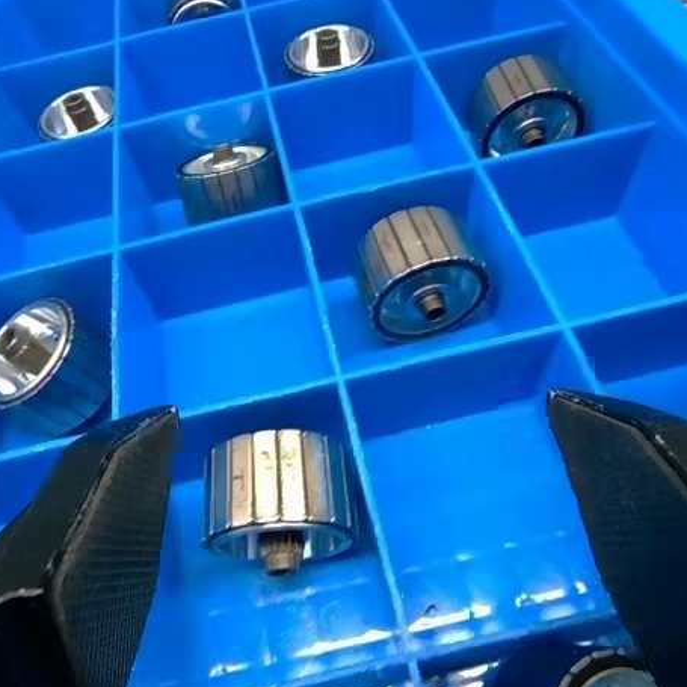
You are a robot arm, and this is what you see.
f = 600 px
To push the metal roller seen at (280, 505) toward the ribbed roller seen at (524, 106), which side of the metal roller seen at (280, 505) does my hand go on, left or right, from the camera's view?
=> left
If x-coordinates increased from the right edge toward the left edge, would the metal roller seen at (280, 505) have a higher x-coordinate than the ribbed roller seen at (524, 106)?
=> yes
